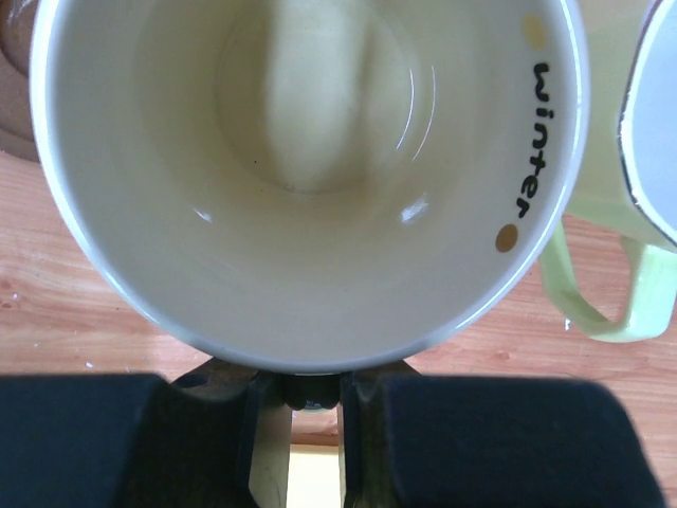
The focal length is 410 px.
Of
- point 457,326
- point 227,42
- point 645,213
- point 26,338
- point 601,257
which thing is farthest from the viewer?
point 601,257

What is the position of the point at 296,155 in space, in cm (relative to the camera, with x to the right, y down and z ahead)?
(-1.5, -3.7, 15.7)

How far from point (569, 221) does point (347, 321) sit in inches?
7.55

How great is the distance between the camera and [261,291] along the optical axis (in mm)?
98

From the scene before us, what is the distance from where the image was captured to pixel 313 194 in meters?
0.159

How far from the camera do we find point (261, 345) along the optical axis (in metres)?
0.081

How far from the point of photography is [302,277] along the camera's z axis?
10.6cm

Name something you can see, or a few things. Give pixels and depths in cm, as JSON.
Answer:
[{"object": "cream ceramic mug", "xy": [308, 159], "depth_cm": 15.8}, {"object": "pale green mug", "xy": [599, 222], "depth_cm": 13.0}]

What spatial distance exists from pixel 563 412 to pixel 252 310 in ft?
0.224

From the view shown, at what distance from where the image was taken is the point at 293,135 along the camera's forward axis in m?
0.156

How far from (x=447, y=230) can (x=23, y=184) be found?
7.97 inches

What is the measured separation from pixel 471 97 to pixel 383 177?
0.158 feet

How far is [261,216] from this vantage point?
0.427 feet

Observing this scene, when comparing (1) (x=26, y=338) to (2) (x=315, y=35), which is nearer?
(2) (x=315, y=35)

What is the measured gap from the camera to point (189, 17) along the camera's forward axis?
10.8 centimetres

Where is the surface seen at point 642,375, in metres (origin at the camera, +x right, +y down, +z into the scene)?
(0.198, 0.080, 0.262)

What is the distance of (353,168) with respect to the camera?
0.158 meters

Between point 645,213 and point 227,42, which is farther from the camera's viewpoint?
point 227,42
